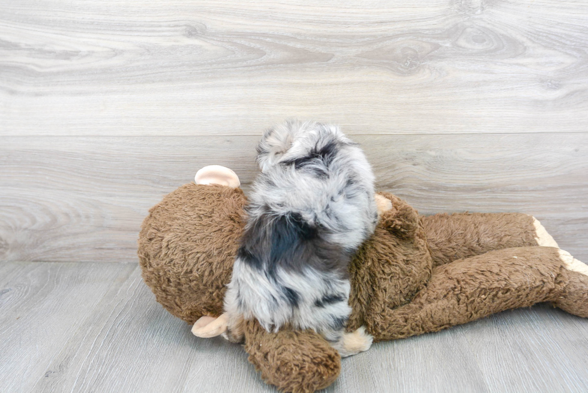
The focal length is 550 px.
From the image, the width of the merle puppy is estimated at thirteen centimetres.
